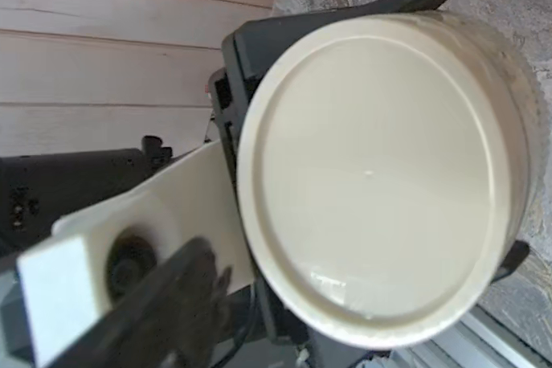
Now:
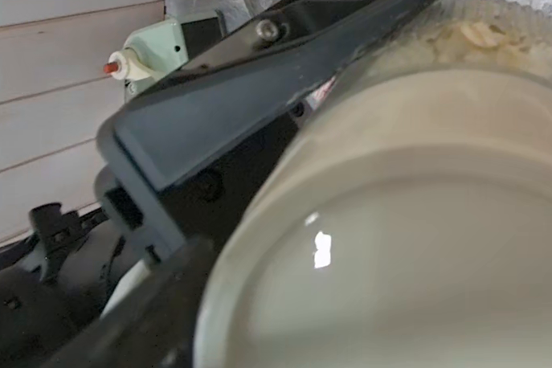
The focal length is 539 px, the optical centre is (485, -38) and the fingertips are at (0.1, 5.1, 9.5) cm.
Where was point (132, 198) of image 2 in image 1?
[230, 85]
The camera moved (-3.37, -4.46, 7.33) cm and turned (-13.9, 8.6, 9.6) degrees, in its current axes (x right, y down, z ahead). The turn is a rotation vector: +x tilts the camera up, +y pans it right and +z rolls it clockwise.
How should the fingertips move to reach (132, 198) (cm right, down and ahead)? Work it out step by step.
Match in image 1: (230, 85)
Lens distortion: small
Without the rotation = (230, 85) rotated by (13.9, -8.6, -9.6) degrees = (150, 7)
Parallax in y = 7 − 198 = -191 px
Pixels from centre = 7 − (-38) = 45 px
Depth = (focal length × move down − pixels from centre × move ahead) ÷ parallax = (539 × (-4.46) − 45 × 7.33) ÷ (-191) = (-2403.94 − 329.85) ÷ (-191) = -2733.79 ÷ (-191) = 14.3 cm
Right of the camera ≈ -9.4 cm
Down from the camera ≈ 5.9 cm
From the fingertips = (right, down, depth) − fingertips = (-9.4, 5.9, 14.3) − (0.1, 5.1, 9.5) = (-9.5, 0.8, 4.8) cm
Between the fingers? no
